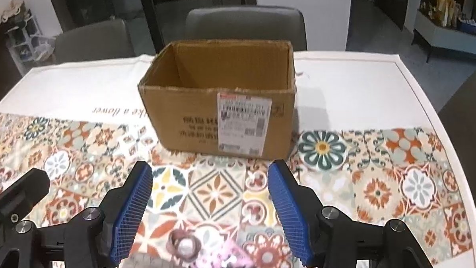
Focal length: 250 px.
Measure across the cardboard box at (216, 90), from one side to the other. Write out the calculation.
True size ~ 20.1 cm
Edge pixels: (213, 153), (219, 40)
Apparent size = sqrt((219 - 213)**2 + (153 - 40)**2) = 113 px
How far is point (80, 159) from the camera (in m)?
0.462
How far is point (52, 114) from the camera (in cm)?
60.5
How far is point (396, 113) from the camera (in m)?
0.414
